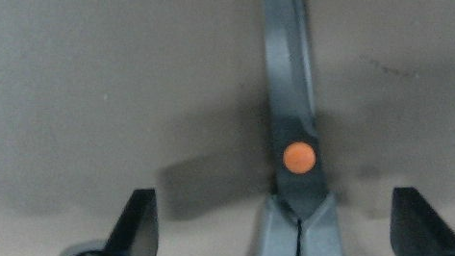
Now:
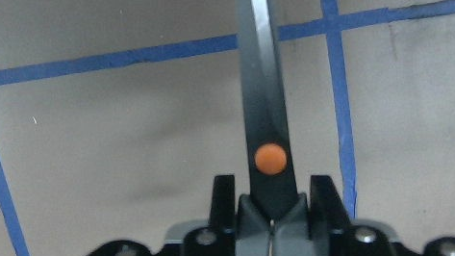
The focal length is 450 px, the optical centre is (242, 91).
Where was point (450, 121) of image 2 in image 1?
out of view
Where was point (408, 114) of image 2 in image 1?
out of view
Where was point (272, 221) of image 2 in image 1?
moved
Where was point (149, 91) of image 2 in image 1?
out of view
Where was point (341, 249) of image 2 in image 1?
on the gripper
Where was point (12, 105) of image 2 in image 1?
out of view
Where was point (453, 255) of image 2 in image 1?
on the gripper
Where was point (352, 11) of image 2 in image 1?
out of view
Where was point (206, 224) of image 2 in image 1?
on the gripper
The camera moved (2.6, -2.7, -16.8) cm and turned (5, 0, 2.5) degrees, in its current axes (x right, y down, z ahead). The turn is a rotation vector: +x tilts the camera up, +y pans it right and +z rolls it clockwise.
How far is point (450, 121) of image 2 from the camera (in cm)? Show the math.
In image 1: out of view, so can't triangulate
Depth ≈ 31.3 cm
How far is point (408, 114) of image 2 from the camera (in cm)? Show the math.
In image 1: out of view, so can't triangulate
Depth ≈ 31.0 cm
